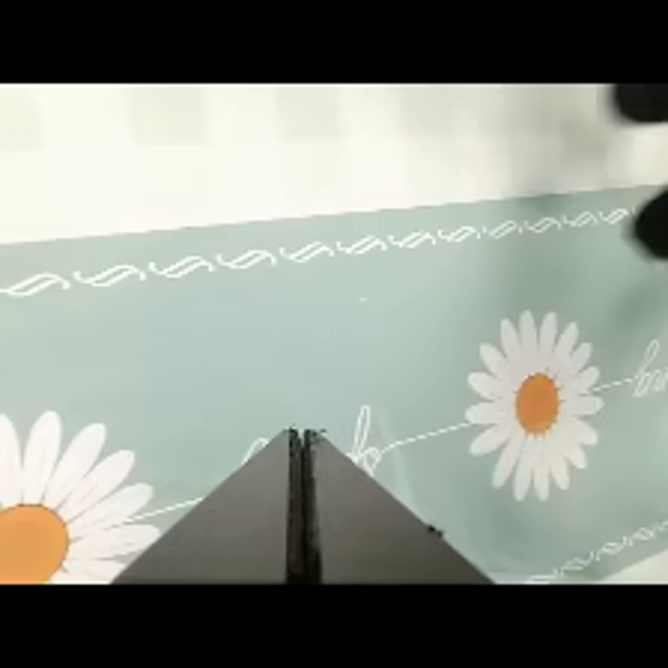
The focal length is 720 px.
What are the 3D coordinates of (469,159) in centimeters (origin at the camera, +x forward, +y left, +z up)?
(42.5, -9.4, 11.0)

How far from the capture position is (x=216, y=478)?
352mm

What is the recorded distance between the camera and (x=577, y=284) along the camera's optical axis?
46.6 cm

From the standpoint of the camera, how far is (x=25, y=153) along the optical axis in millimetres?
310

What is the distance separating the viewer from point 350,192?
1.268 feet

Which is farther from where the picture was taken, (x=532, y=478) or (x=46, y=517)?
(x=532, y=478)

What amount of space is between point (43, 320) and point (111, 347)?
0.03 metres

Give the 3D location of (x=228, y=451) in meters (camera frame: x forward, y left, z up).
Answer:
(0.355, 0.041, -0.053)

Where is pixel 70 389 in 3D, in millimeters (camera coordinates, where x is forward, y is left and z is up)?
(319, 107, -19)

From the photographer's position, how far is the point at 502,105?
17.17 inches

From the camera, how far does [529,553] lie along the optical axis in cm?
44.8

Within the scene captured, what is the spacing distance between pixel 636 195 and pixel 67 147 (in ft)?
1.23

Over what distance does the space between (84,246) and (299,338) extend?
11.6cm

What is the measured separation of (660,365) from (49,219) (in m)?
0.41

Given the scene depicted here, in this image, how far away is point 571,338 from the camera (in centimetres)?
46.4

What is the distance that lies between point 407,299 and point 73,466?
198mm

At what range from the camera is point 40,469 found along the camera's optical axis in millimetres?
314

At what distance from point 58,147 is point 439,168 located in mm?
211

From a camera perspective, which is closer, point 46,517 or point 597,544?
point 46,517

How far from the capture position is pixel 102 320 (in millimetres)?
326

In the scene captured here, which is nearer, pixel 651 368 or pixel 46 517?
pixel 46 517
